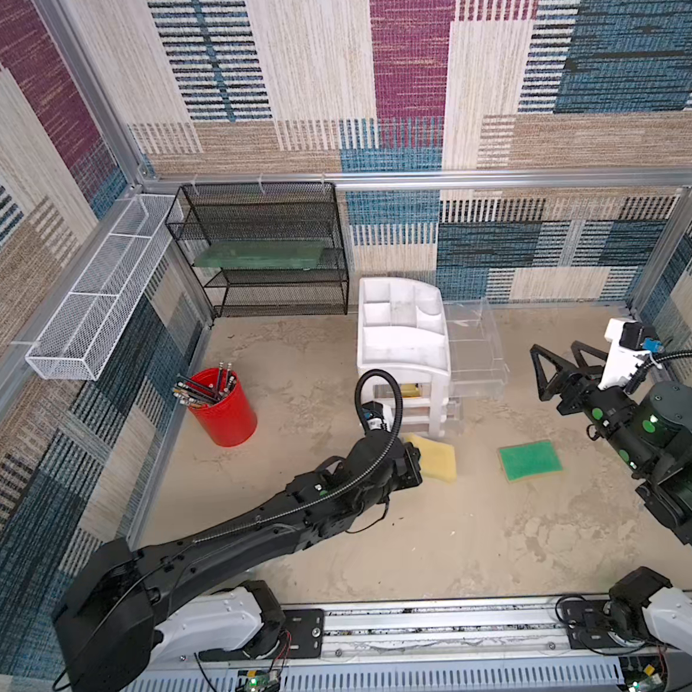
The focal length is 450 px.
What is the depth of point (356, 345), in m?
0.806
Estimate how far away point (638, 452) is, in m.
0.534
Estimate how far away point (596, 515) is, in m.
0.878
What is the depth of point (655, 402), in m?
0.482
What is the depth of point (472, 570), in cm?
81.5
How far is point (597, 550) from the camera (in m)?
0.837
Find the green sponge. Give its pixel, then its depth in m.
(525, 460), 0.930 m
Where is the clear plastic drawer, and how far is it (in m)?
(478, 369), 0.940 m
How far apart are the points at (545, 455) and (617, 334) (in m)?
0.451
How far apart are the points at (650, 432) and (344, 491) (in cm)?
35.5
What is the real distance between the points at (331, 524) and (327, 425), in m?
0.457
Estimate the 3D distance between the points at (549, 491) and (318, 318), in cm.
72.8
